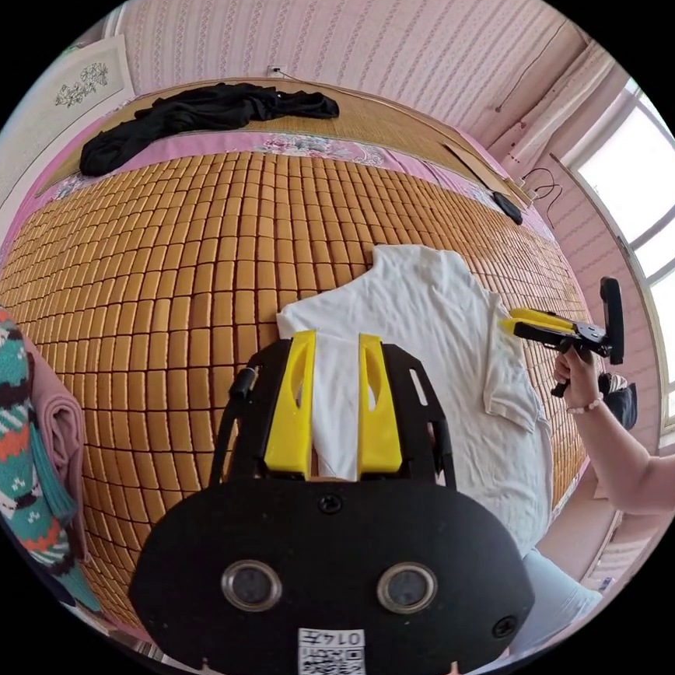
Seen from the camera, point x=311, y=224 lies at a depth of 29.9 cm.
The camera sees point x=322, y=314 at a depth of 24.6 cm.
The range from the camera to point x=300, y=439 is 6.8 cm.
The direct distance between point x=322, y=314 and point x=443, y=346 works out to 18.1 cm.
The z-distance from the camera to point x=312, y=232 is 29.4 cm.
In terms of distance to the camera, between point x=443, y=346 and point x=492, y=324 the larger belongs to point x=492, y=324.
The depth of point x=477, y=388 is 29.1 cm.
